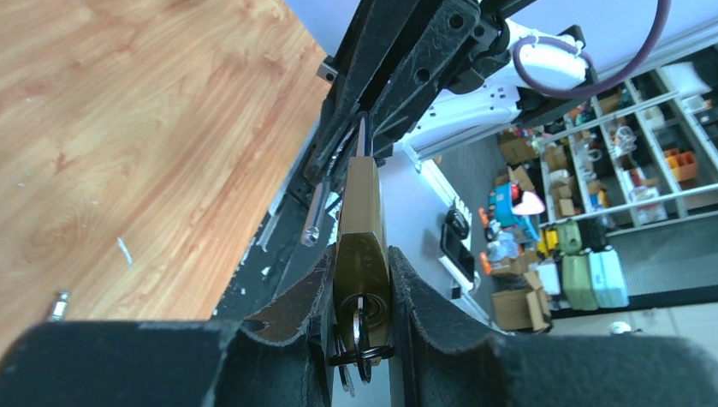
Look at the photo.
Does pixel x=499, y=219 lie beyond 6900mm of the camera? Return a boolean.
False
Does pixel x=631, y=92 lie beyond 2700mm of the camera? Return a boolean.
True
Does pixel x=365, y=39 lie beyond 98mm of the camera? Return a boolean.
True
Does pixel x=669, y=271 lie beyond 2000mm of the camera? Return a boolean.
True
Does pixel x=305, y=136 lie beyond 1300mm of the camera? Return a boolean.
False
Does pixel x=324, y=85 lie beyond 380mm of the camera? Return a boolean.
True
